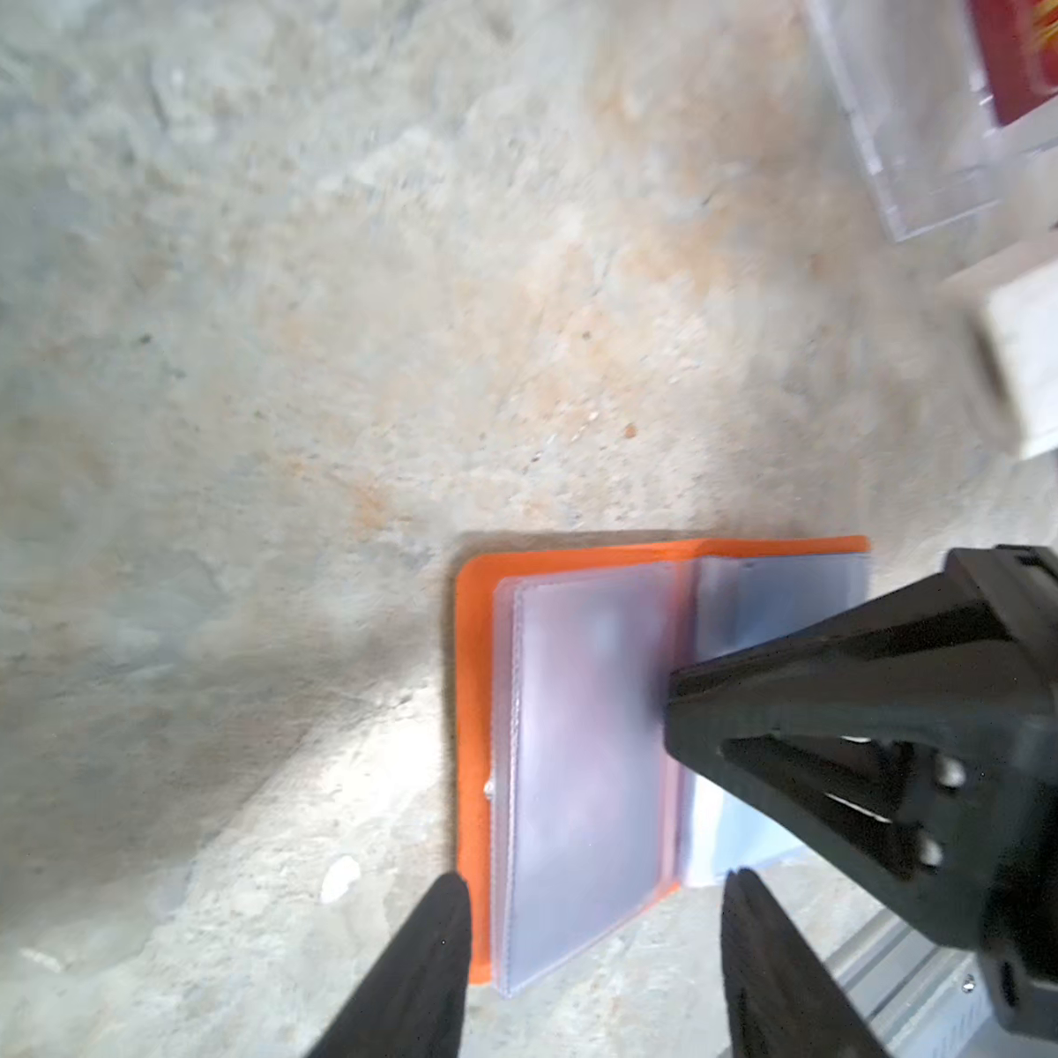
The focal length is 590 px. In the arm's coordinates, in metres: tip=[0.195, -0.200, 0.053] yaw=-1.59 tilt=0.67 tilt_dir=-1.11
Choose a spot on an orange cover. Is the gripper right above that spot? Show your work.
Orange cover: at (486, 570)
Where the gripper would land: (455, 765)
Offset right in the image ≈ 0.009 m
Offset up in the image ≈ 0.041 m
Image right, in the arm's axes = (cos(yaw), sin(yaw)) = (cos(-1.59), sin(-1.59)) = (-0.019, -1.000)
Image up, in the arm's axes = (-sin(yaw), cos(yaw)) = (1.000, -0.019)
Move = offset right × image right + offset up × image up = 0.009 × (-0.019, -1.000) + 0.041 × (1.000, -0.019) = (0.041, -0.010) m
New position = tip + move = (0.195, -0.200) + (0.041, -0.010) = (0.236, -0.210) m
Distance to move = √(0.041² + (-0.010)²) = 0.042 m
Lined up (within 0.02 m)? 0.042 ≥ 0.02, so no
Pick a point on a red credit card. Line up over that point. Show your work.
Red credit card: at (1044, 41)
Where the gripper would land: (455, 765)
Offset right in the image ≈ 0.168 m
Offset up in the image ≈ 0.175 m
Image right, in the arm's axes = (cos(yaw), sin(yaw)) = (cos(-1.59), sin(-1.59)) = (-0.019, -1.000)
Image up, in the arm's axes = (-sin(yaw), cos(yaw)) = (1.000, -0.019)
Move = offset right × image right + offset up × image up = 0.168 × (-0.019, -1.000) + 0.175 × (1.000, -0.019) = (0.172, -0.171) m
New position = tip + move = (0.195, -0.200) + (0.172, -0.171) = (0.367, -0.371) m
Distance to move = √(0.172² + (-0.171)²) = 0.243 m
Lined up already (within 0.02 m)? 0.243 ≥ 0.02, so no
